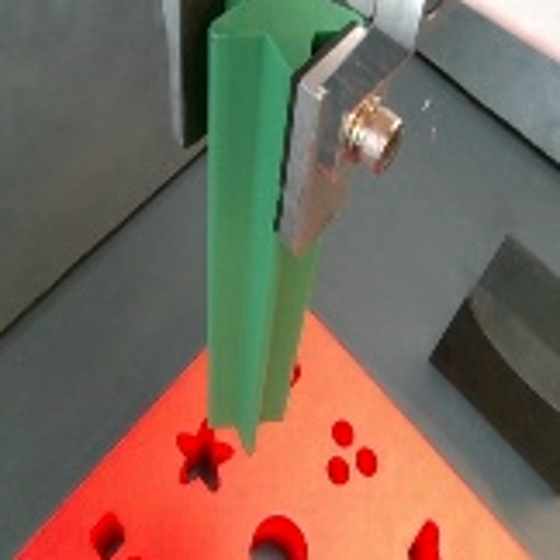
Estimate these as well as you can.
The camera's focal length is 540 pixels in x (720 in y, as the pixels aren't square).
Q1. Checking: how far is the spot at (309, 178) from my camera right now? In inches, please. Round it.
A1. Depth: 5 in.

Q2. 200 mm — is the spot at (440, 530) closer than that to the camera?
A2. No

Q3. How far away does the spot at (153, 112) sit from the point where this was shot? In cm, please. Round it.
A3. The camera is 47 cm from the spot at (153, 112).

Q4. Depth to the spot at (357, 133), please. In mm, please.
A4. The camera is 111 mm from the spot at (357, 133).

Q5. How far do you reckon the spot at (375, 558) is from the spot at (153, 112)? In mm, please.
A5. It comes to 323 mm.

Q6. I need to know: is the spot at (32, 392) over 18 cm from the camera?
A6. Yes

